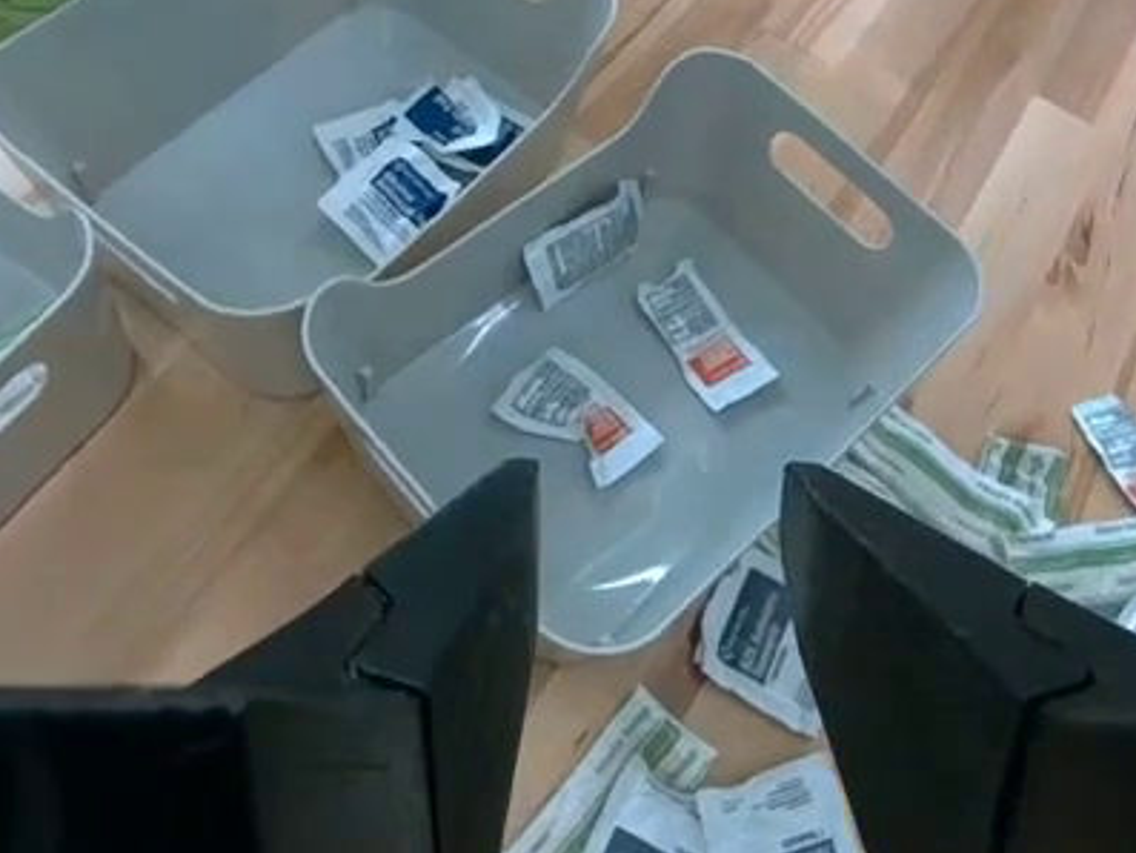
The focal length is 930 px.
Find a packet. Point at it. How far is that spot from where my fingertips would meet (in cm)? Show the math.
Where the fingertips would meet: pixel (661, 515), depth ≈ 11.0 cm
Packet: pixel (725, 364), depth ≈ 36.3 cm
Forward = object depth - fingertip depth = 36.3 - 11.0 = 25.3 cm
Right of the fingertips ≈ 4.9 cm
Down from the fingertips ≈ -1.4 cm
Distance = √(forward² + right² + down²) = √(25.3² + 4.9² + (-1.4)²) = 25.8 cm
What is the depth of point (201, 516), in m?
0.316
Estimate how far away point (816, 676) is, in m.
0.093
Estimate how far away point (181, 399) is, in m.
0.334
